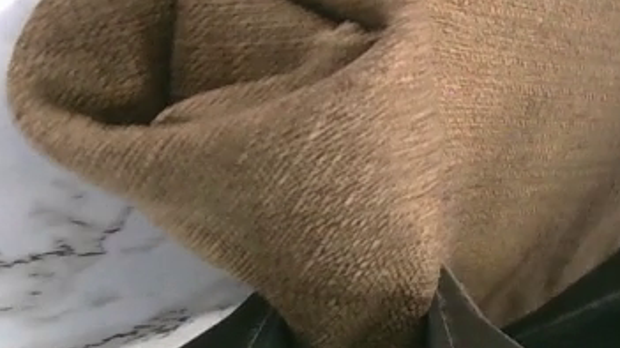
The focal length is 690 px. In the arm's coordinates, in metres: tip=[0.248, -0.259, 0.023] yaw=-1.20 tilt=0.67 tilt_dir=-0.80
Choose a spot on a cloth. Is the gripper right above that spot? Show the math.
Cloth: at (382, 41)
Going straight down, the gripper lands at: (334, 250)
Offset right in the picture ~ -0.002 m
Offset up in the picture ~ 0.060 m
Picture right, in the arm's axes = (cos(yaw), sin(yaw)) = (cos(-1.20), sin(-1.20)) = (0.362, -0.932)
Picture up, in the arm's axes = (-sin(yaw), cos(yaw)) = (0.932, 0.362)
Move = offset right * picture right + offset up * picture up = -0.002 * (0.362, -0.932) + 0.060 * (0.932, 0.362) = (0.055, 0.024) m
Target = tip + move = (0.248, -0.259) + (0.055, 0.024) = (0.303, -0.235) m
Distance to move = sqrt(0.055**2 + 0.024**2) = 0.060 m
Lined up (within 0.02 m)? 0.060 >= 0.02, so no
